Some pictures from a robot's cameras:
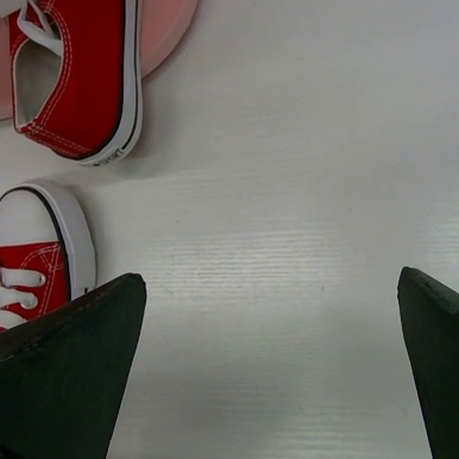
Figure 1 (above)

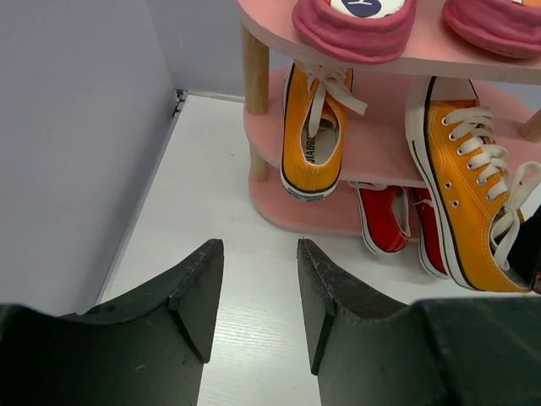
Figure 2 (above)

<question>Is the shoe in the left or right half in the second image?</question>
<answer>Right</answer>
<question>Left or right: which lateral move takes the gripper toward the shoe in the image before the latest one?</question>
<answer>Left</answer>
